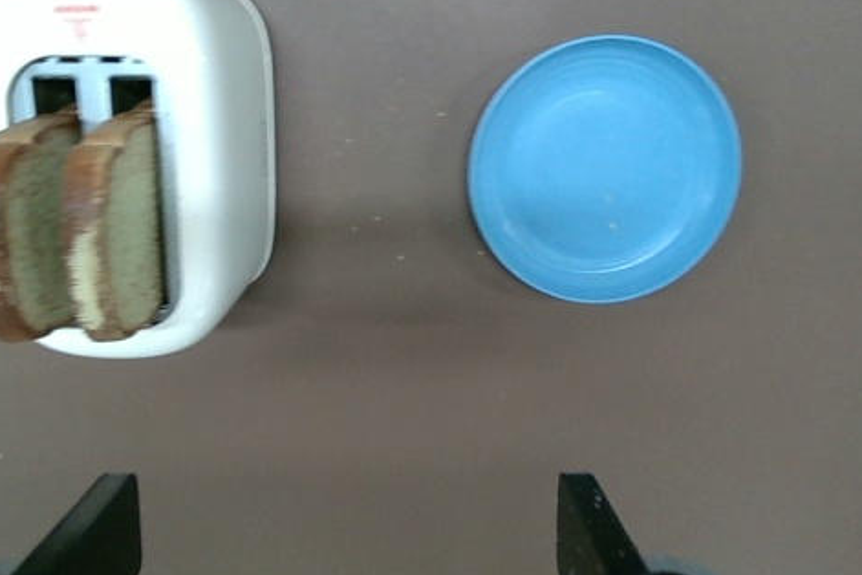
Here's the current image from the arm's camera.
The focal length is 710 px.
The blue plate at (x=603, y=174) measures 198 mm across.
